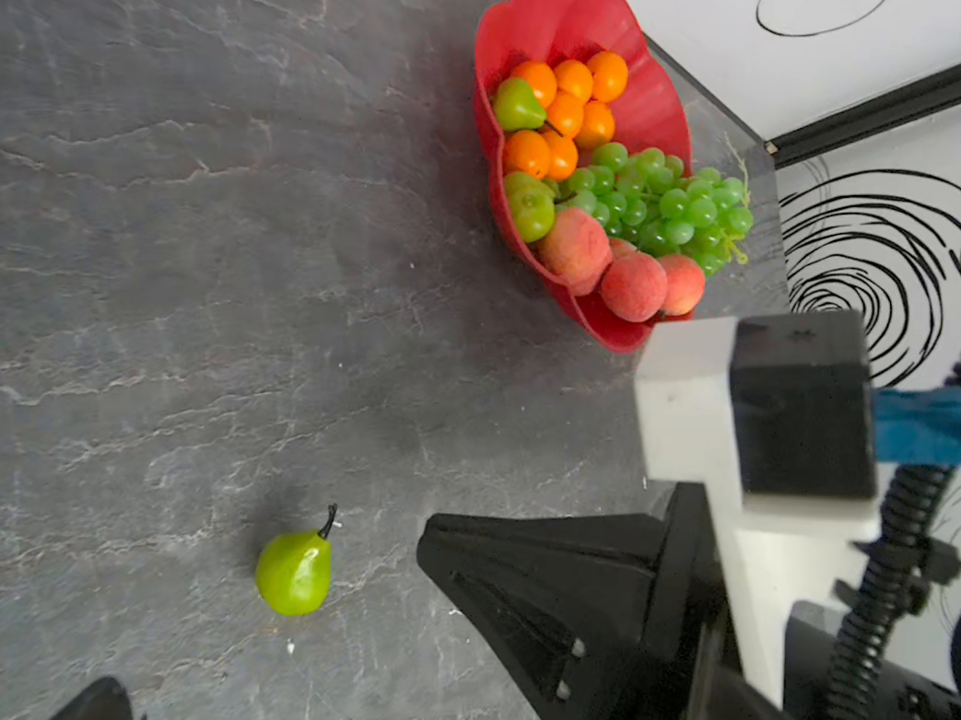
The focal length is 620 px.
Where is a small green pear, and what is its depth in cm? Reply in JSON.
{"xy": [295, 559], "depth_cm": 25.0}
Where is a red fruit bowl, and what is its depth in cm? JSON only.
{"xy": [566, 14], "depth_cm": 43.1}
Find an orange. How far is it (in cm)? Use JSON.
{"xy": [608, 68], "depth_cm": 44.7}
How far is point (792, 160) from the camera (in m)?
0.790
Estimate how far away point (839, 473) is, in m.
0.128
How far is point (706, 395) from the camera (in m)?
0.135
